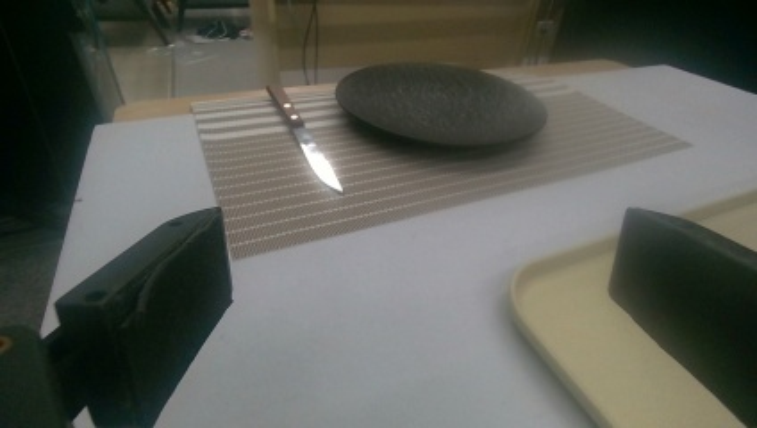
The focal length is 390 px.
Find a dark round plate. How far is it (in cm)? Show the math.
Pixel: (434, 102)
Endpoints: (336, 89), (544, 119)
Apparent span = sqrt((544 - 336)^2 + (119 - 89)^2) = 210 px
True span: about 20.3 cm
Distance from the camera = focal length * true span / apparent span = 390 * 20.3 / 210 = 37.7 cm
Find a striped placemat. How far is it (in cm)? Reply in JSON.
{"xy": [406, 181], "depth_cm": 30.1}
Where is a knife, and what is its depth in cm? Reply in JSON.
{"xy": [313, 156], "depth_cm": 31.7}
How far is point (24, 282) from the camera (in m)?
0.966
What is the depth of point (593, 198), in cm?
30.2
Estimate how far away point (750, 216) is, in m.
0.292
